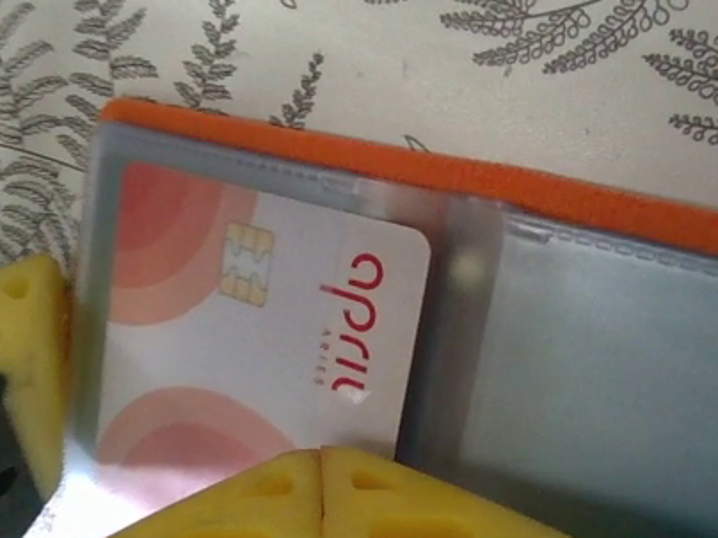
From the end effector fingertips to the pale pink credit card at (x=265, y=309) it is 0.027 m.
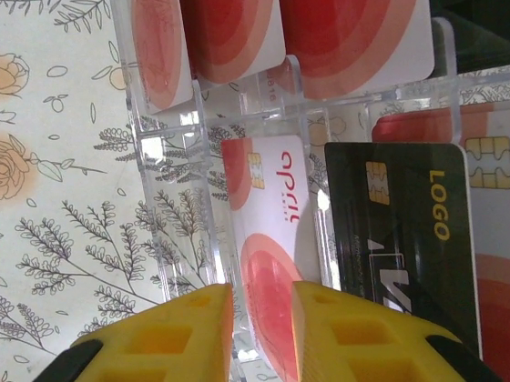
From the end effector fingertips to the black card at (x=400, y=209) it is 0.042 m.
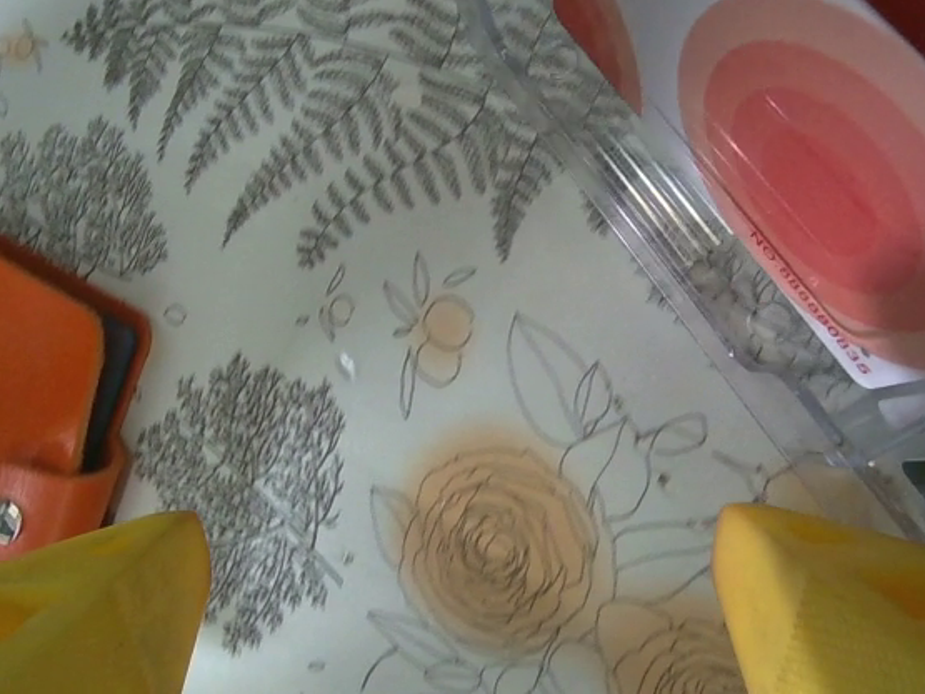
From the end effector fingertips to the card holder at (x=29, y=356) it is 0.115 m.
